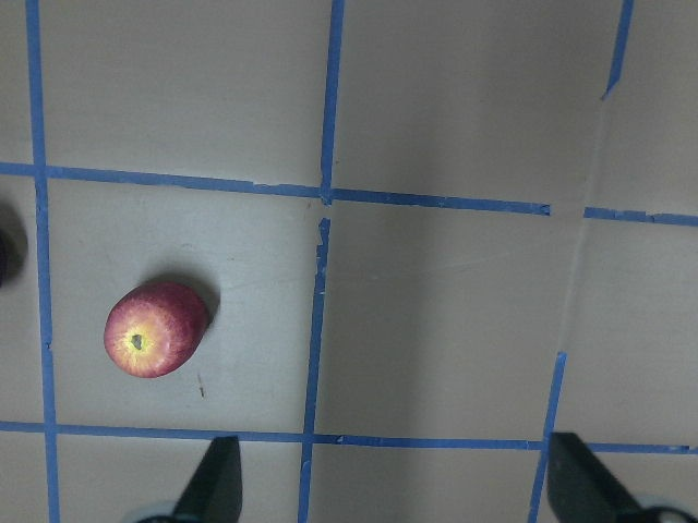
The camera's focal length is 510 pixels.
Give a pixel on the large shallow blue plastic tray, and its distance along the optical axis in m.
Not in the image

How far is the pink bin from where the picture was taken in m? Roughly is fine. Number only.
Not in the image

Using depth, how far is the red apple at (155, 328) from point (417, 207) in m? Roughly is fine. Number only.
0.24

